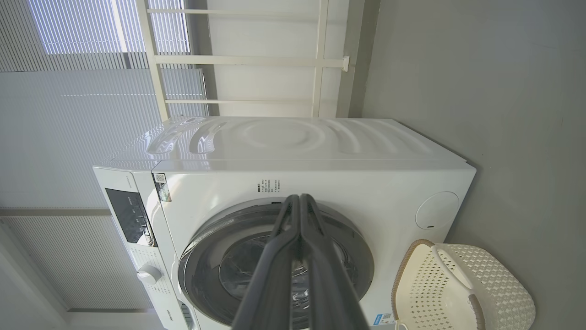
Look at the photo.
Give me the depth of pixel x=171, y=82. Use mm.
roughly 1083 mm
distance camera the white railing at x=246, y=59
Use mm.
roughly 1035 mm
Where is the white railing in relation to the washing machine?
The white railing is next to the side of the washing machine.
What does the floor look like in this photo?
The floor is plain, smooth and grey.
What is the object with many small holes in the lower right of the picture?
Basket
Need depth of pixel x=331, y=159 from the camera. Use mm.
roughly 472 mm
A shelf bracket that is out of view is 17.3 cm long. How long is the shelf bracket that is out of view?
The shelf bracket is 17.3 cm long.
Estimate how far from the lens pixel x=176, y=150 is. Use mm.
roughly 480 mm
